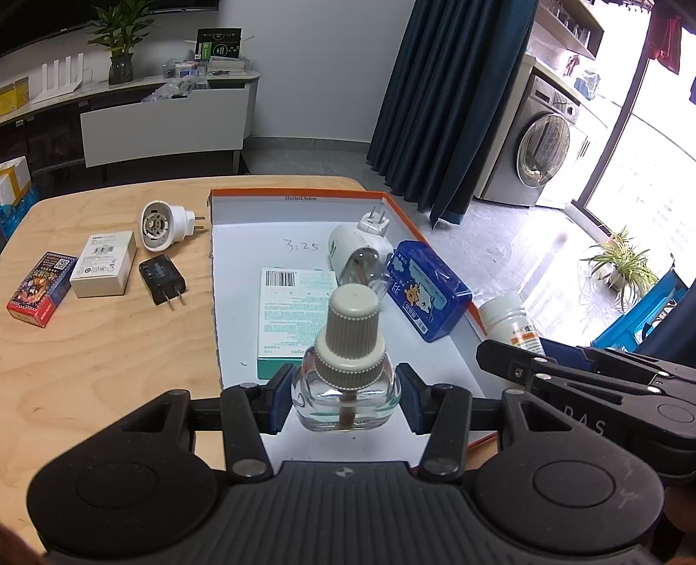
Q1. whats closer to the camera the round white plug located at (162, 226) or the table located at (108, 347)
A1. The table.

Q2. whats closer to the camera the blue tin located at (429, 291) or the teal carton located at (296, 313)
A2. The teal carton.

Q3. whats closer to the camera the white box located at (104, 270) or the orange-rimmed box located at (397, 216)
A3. The white box.

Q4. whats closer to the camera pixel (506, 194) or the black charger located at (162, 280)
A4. The black charger located at (162, 280).

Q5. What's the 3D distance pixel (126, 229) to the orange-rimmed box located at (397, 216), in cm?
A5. 35.2cm.

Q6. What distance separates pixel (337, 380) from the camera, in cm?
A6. 11.4cm.

